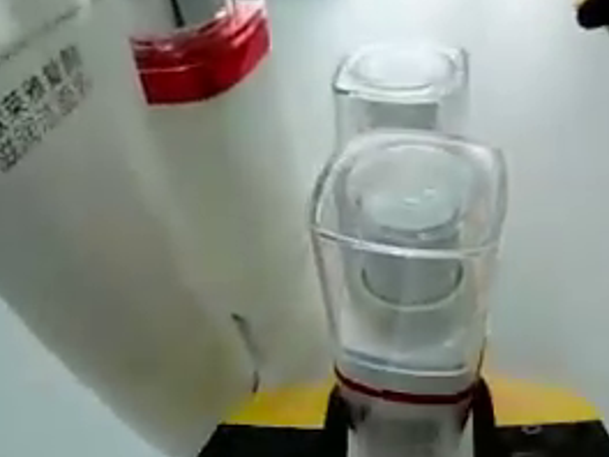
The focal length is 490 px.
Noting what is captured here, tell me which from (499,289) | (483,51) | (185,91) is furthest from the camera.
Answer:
(483,51)

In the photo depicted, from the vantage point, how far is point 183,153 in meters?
0.106

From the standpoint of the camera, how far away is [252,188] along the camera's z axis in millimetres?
124

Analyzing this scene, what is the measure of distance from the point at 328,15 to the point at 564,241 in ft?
1.178

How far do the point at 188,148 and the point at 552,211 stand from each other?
193 mm

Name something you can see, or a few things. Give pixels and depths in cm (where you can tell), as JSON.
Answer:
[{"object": "small white bottle", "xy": [407, 261]}, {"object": "white tube", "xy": [35, 100], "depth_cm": 6.3}, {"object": "similar small bottle", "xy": [397, 95], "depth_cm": 8.7}, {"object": "red collar", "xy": [201, 58], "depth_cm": 10.3}]

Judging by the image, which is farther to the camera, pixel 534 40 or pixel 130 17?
pixel 534 40

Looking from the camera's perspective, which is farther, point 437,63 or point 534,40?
point 534,40

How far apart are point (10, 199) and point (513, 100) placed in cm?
31.8

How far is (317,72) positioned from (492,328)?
25.5cm

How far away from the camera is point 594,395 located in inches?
6.00

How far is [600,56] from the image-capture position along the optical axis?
0.342 metres

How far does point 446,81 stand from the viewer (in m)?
0.086

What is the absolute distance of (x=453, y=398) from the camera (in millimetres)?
92

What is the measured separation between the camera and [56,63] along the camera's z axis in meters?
0.066

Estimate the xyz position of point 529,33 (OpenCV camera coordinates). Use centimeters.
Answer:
(20.3, -17.8, 38.8)

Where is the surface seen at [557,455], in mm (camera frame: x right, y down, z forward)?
(43, 42, 72)

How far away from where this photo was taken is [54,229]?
0.071 meters
